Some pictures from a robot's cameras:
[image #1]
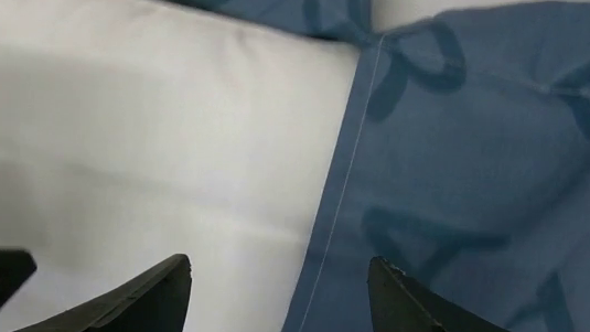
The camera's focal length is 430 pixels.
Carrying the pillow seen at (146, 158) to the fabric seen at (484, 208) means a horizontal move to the right in the frame.
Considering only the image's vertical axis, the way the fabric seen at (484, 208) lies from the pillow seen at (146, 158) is down.
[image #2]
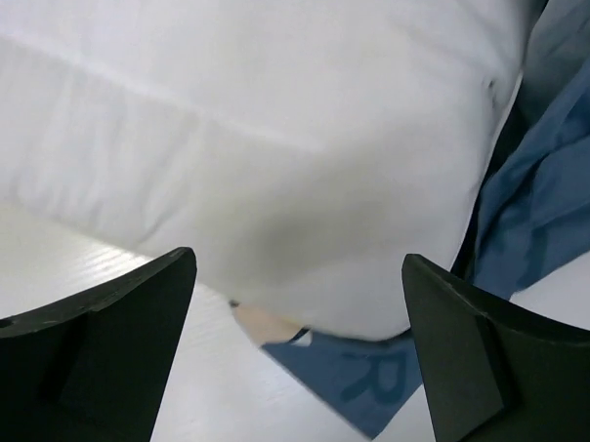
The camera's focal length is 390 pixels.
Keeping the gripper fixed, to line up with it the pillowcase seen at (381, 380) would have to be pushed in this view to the left.
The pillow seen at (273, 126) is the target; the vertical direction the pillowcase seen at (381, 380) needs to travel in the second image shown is up.
